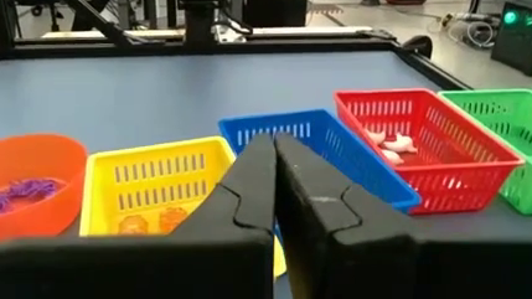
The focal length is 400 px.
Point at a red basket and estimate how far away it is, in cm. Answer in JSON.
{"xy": [449, 179], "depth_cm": 31.4}
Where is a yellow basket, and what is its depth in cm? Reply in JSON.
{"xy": [146, 179], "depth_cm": 33.2}
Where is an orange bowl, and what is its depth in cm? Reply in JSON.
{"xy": [36, 156], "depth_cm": 37.7}
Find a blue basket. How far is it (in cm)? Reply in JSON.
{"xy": [314, 127], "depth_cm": 39.7}
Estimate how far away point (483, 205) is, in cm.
33.5
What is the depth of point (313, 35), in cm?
83.4
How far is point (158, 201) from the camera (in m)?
0.338
